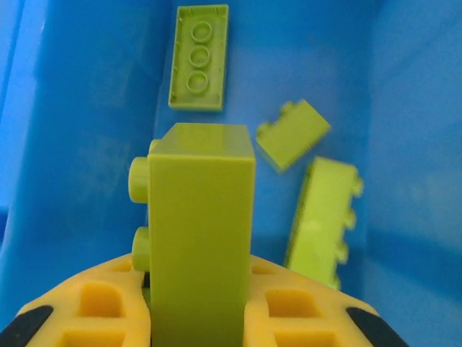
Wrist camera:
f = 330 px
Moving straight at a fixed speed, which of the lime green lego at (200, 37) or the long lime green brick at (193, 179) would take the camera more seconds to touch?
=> The lime green lego
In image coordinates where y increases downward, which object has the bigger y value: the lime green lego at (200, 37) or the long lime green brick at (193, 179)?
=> The long lime green brick
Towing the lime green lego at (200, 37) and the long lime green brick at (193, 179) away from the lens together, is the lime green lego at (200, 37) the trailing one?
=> No
